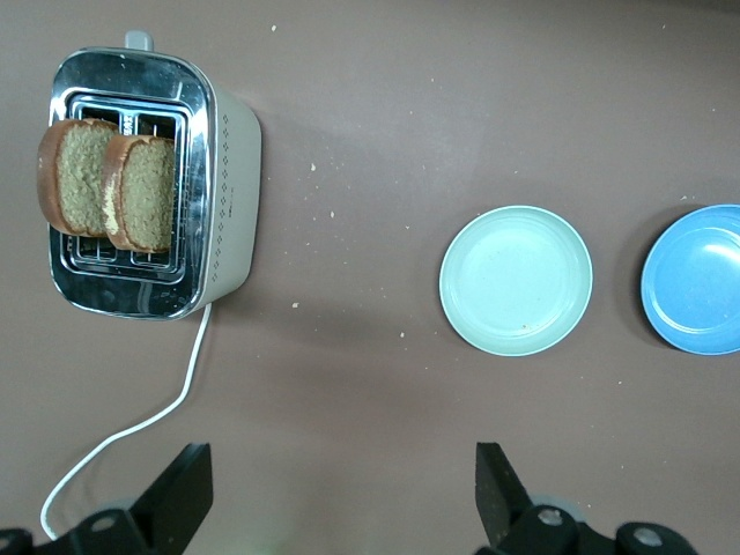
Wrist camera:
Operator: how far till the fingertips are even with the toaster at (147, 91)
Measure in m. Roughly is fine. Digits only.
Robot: 0.25
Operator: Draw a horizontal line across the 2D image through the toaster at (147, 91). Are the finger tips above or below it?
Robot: below
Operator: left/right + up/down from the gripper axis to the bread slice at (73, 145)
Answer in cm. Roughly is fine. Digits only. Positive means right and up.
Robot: (-25, 16)
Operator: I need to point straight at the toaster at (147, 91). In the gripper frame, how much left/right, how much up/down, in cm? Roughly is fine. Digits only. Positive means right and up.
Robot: (-19, 21)
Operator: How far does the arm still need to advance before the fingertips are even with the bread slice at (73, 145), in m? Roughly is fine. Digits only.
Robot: 0.23
